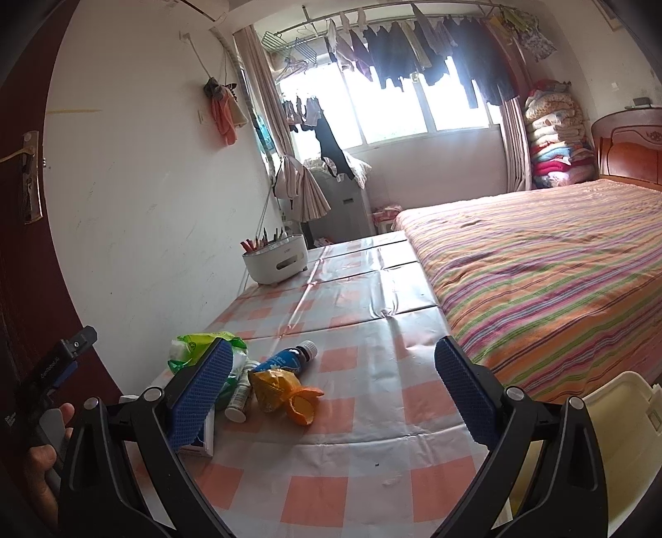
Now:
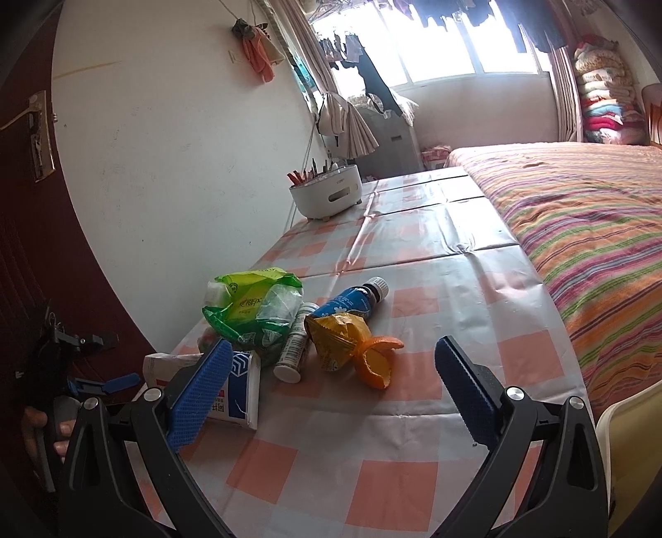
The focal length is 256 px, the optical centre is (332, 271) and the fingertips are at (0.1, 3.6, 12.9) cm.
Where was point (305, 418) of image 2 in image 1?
[248, 447]
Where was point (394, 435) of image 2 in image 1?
[315, 458]
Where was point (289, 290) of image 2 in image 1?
[236, 350]
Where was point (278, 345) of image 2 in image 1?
[227, 393]
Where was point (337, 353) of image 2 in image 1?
[270, 398]
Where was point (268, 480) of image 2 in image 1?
[221, 492]
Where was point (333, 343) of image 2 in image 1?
[267, 390]
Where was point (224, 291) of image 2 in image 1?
[185, 348]
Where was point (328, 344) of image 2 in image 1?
[264, 392]
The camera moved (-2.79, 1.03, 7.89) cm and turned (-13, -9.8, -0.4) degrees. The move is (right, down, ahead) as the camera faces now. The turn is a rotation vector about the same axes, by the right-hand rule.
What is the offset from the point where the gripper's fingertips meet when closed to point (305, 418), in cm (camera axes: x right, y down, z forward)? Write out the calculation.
Same point in image 1: (248, 447)
Lens distortion: too large to triangulate
Estimated depth ≈ 20.2 cm
Right of the camera ≈ -2.4 cm
Down from the camera ≈ 13.2 cm
From the fingertips = (right, down, depth) − fingertips = (-2.4, 13.2, 20.2) − (0.1, 3.6, 12.9) = (-2.5, 9.6, 7.3) cm
Would closing now pinch that exact spot? no
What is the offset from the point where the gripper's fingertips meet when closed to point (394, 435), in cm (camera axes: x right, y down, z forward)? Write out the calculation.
Same point in image 1: (315, 458)
Lens distortion: too large to triangulate
Estimated depth ≈ 16.2 cm
Right of the camera ≈ 4.8 cm
Down from the camera ≈ 12.6 cm
From the fingertips = (right, down, depth) − fingertips = (4.8, 12.6, 16.2) − (0.1, 3.6, 12.9) = (4.7, 9.0, 3.3) cm
Would closing now pinch that exact spot? no
